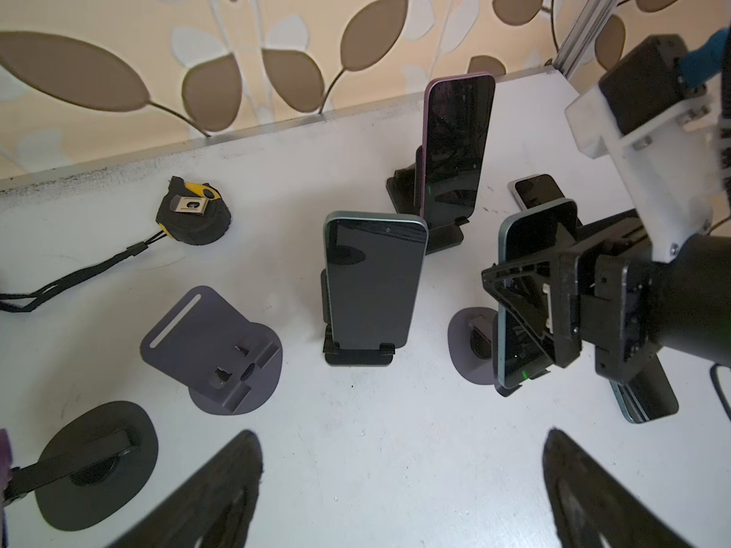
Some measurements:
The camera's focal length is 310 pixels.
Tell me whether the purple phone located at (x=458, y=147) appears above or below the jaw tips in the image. above
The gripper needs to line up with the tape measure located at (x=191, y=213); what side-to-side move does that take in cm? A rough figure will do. left by 22 cm
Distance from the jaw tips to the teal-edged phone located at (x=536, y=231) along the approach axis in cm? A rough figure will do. approximately 15 cm
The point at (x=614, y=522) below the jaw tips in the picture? yes
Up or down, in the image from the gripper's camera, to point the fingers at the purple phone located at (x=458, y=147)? up
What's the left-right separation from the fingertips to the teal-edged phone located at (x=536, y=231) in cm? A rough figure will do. right by 10 cm
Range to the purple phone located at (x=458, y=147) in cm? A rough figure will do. approximately 30 cm
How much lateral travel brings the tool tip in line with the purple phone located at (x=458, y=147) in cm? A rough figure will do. right by 6 cm
